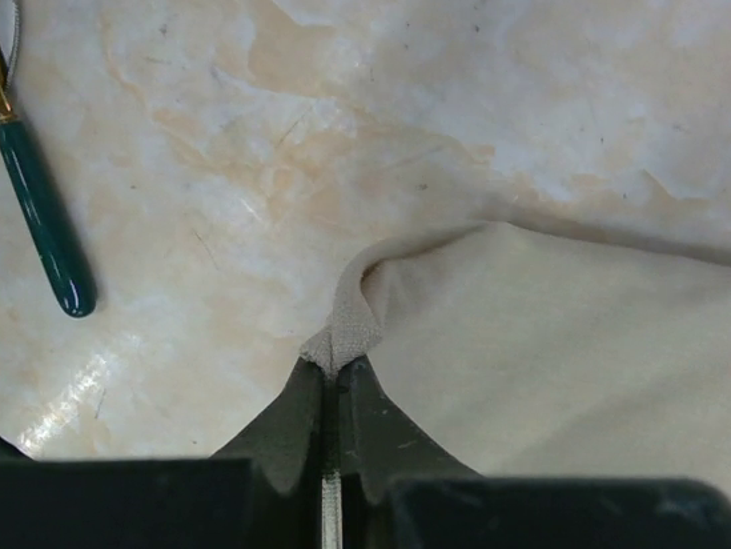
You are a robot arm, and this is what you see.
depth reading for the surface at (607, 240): 22.4 centimeters
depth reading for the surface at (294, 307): 24.4 centimeters
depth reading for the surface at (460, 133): 21.2 centimeters
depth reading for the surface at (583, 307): 23.0 centimeters
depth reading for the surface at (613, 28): 19.5 centimeters
